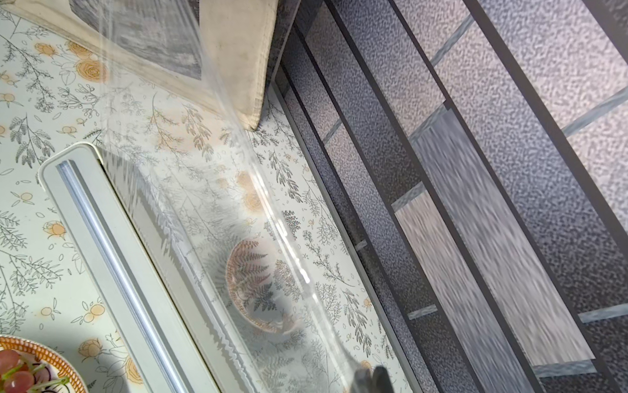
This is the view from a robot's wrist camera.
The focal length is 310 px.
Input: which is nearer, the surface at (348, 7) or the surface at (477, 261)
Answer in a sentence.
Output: The surface at (477, 261) is closer.
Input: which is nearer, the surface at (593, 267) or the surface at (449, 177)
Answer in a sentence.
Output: The surface at (593, 267) is closer.
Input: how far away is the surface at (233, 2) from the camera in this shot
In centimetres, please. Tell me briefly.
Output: Maybe 42.7 cm.
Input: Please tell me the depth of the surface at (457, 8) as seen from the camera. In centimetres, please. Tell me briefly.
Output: 37.3 cm, roughly.
